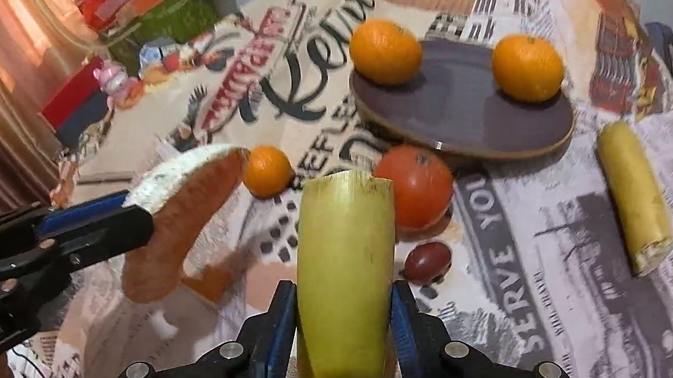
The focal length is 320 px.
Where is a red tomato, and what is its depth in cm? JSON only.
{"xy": [421, 178], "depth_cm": 16.2}
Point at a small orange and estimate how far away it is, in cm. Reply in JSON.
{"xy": [387, 53], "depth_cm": 22.8}
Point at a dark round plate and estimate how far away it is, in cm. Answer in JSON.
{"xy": [452, 106], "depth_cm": 23.9}
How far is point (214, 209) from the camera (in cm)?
14.4
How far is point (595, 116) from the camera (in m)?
0.20
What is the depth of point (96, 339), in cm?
18.6
